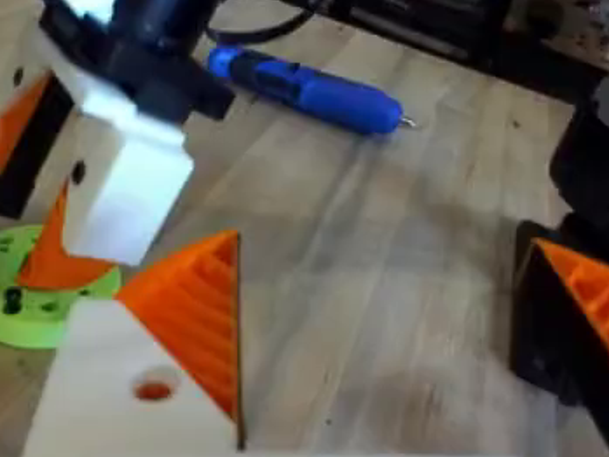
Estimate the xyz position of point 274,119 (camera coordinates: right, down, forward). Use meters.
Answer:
(-0.031, -0.111, 0.645)

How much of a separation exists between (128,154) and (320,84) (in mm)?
433

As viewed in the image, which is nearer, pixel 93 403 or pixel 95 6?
pixel 93 403

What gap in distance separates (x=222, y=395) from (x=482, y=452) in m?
0.30

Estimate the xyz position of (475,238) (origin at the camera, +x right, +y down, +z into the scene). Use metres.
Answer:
(0.145, 0.008, 0.567)

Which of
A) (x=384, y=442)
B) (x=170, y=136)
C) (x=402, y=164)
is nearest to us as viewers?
(x=170, y=136)

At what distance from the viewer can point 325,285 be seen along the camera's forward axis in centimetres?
45.4

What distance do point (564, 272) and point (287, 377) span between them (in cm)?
23.8

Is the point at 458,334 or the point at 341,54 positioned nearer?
the point at 458,334

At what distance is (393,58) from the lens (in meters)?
0.91

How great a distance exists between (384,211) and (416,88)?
331mm

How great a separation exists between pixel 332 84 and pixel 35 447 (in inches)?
23.38

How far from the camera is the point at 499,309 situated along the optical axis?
493 millimetres

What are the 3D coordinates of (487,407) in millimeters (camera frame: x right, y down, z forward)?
(111, 110, 404)

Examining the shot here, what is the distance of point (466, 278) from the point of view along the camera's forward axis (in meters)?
0.51

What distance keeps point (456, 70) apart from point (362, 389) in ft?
2.20

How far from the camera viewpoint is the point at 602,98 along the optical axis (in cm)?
44.2

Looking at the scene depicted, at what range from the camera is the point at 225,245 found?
0.535 feet

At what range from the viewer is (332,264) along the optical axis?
1.560 feet

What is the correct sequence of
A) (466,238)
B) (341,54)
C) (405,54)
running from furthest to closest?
(405,54) → (341,54) → (466,238)

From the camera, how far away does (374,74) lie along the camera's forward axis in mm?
837

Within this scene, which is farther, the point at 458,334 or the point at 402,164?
the point at 402,164

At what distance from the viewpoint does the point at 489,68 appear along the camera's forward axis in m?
1.95
